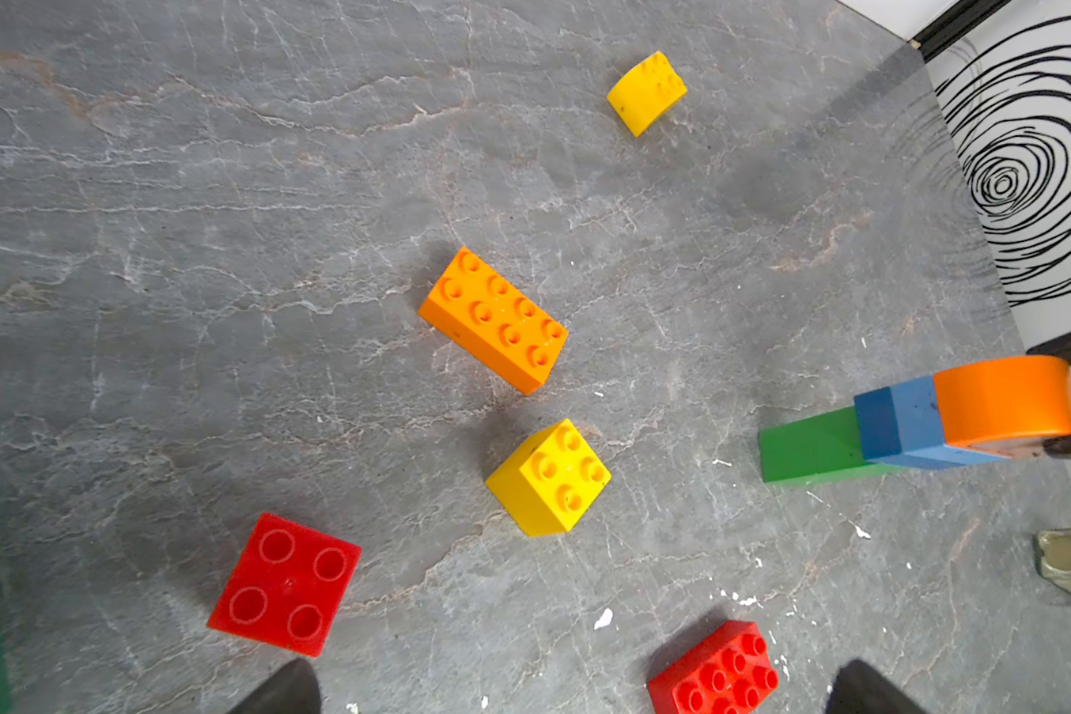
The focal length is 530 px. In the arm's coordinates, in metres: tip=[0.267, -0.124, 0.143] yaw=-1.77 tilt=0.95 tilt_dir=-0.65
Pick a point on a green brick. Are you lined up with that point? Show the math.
Green brick: pixel (813, 452)
Where the gripper would land if lowered vertically: (395, 628)
Error right in the image ≈ 0.213 m
Error up in the image ≈ 0.080 m
Image right, in the arm's axes = (cos(yaw), sin(yaw)) = (cos(-1.77), sin(-1.77)) = (-0.198, -0.980)
Image up, in the arm's axes = (-sin(yaw), cos(yaw)) = (0.980, -0.198)
Move = error right * image right + error up * image up = 0.213 * (-0.198, -0.980) + 0.080 * (0.980, -0.198) = (0.036, -0.225) m
Goal = tip + move = (0.267, -0.124) + (0.036, -0.225) = (0.303, -0.349) m
Distance to move = sqrt(0.036^2 + (-0.225)^2) = 0.228 m
Lined up (within 0.02 m)? 0.228 >= 0.02, so no
